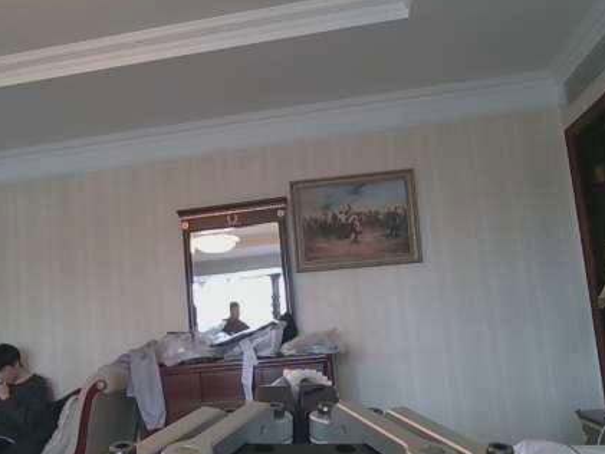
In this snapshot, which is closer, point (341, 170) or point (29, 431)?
point (29, 431)

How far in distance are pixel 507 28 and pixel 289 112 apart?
4.688 ft

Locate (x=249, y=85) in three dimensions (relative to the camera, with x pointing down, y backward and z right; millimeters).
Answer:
(-852, -3454, -326)

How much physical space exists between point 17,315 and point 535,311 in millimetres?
3495

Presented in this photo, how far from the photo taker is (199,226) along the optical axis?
3.80 metres

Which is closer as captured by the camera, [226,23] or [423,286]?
[226,23]

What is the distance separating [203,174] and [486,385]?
7.558ft

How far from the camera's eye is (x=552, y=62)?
3.62 metres

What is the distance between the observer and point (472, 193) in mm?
3701

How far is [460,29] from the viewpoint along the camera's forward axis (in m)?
3.10

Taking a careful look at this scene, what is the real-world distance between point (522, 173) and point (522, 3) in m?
1.13

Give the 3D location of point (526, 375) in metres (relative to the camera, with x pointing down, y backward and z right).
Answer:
(0.914, -3.476, 1.368)

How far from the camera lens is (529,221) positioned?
363.3 cm

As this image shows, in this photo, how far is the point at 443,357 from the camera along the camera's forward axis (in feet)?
11.63

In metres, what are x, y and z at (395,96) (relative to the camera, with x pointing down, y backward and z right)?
(-0.853, -3.830, 0.610)

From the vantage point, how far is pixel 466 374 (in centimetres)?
351.4

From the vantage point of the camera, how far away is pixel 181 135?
3.97 meters

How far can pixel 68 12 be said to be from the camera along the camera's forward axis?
2717mm

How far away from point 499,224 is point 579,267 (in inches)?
21.24

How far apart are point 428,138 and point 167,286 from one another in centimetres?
200.5

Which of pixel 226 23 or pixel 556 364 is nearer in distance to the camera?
pixel 226 23
